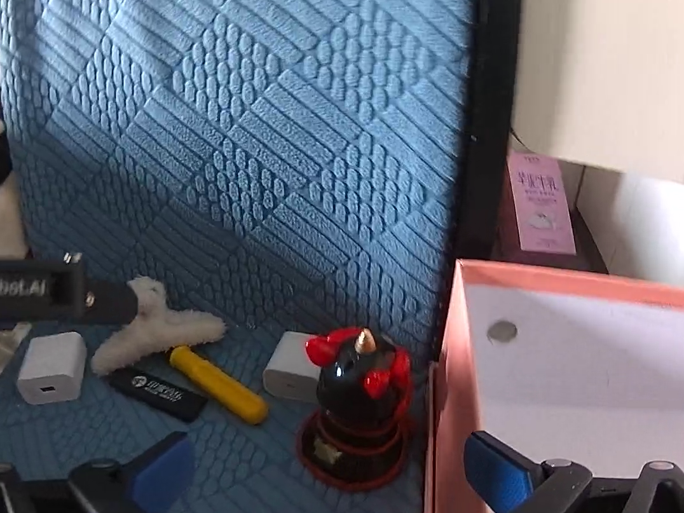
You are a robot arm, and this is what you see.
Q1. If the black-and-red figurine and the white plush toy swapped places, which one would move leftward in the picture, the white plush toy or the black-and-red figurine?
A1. the black-and-red figurine

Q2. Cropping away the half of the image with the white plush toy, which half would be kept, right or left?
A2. right

